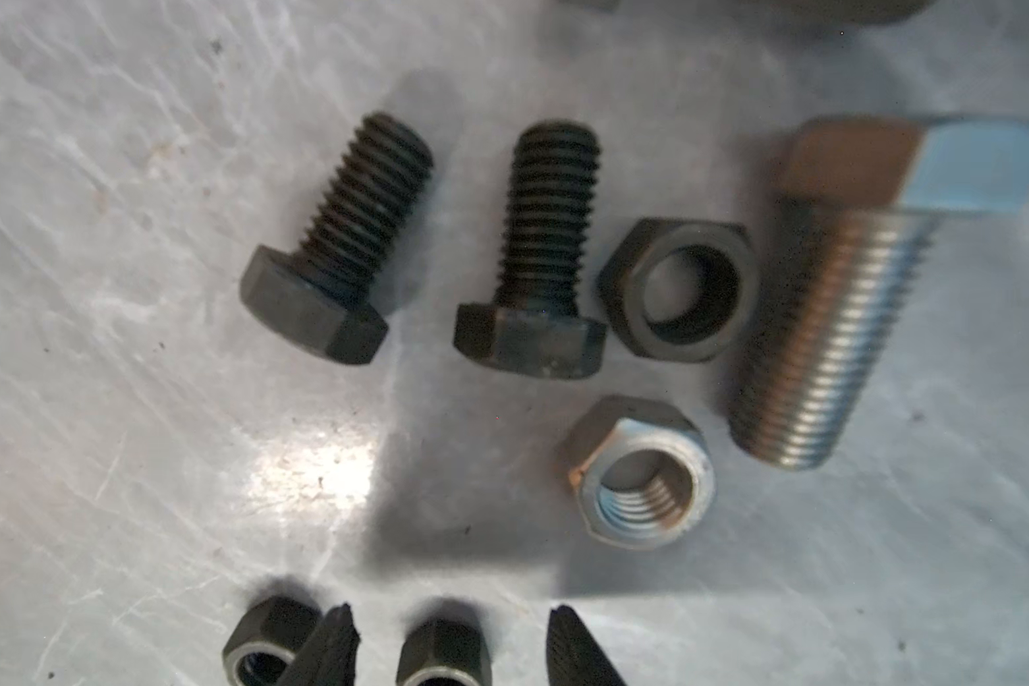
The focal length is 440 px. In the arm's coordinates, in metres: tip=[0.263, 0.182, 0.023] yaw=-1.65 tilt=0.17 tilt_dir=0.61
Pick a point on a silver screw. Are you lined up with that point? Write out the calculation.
Silver screw: pixel (838, 302)
Spot straight below the gripper: (451, 587)
Gap right in the image ~ 0.058 m
Gap up in the image ~ 0.067 m
Image right, in the arm's axes = (cos(yaw), sin(yaw)) = (cos(-1.65), sin(-1.65)) = (-0.079, -0.997)
Image up, in the arm's axes = (-sin(yaw), cos(yaw)) = (0.997, -0.079)
Move = gap right * image right + gap up * image up = 0.058 * (-0.079, -0.997) + 0.067 * (0.997, -0.079) = (0.062, -0.063) m
New position = tip + move = (0.263, 0.182) + (0.062, -0.063) = (0.325, 0.119) m
Distance to move = sqrt(0.062**2 + (-0.063)**2) = 0.088 m
Lined up (within 0.02 m)? 0.088 >= 0.02, so no
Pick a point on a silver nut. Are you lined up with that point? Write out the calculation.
Silver nut: pixel (643, 473)
Spot straight below the gripper: (451, 587)
Gap right in the image ~ 0.040 m
Gap up in the image ~ 0.031 m
Image right, in the arm's axes = (cos(yaw), sin(yaw)) = (cos(-1.65), sin(-1.65)) = (-0.079, -0.997)
Image up, in the arm's axes = (-sin(yaw), cos(yaw)) = (0.997, -0.079)
Move = gap right * image right + gap up * image up = 0.040 * (-0.079, -0.997) + 0.031 * (0.997, -0.079) = (0.028, -0.042) m
New position = tip + move = (0.263, 0.182) + (0.028, -0.042) = (0.291, 0.140) m
Distance to move = sqrt(0.028**2 + (-0.042)**2) = 0.050 m
Lined up (within 0.02 m)? 0.050 >= 0.02, so no
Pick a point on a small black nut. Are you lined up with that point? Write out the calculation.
Small black nut: pixel (443, 677)
Spot straight below the gripper: (451, 587)
Gap right in the image ~ -0.001 m
Gap up in the image ~ -0.022 m
Image right, in the arm's axes = (cos(yaw), sin(yaw)) = (cos(-1.65), sin(-1.65)) = (-0.079, -0.997)
Image up, in the arm's axes = (-sin(yaw), cos(yaw)) = (0.997, -0.079)
Move = gap right * image right + gap up * image up = -0.001 * (-0.079, -0.997) + (-0.022) * (0.997, -0.079) = (-0.022, 0.003) m
New position = tip + move = (0.263, 0.182) + (-0.022, 0.003) = (0.241, 0.185) m
Distance to move = sqrt((-0.022)**2 + 0.003**2) = 0.022 m
Lined up (within 0.02 m)? 0.022 >= 0.02, so no
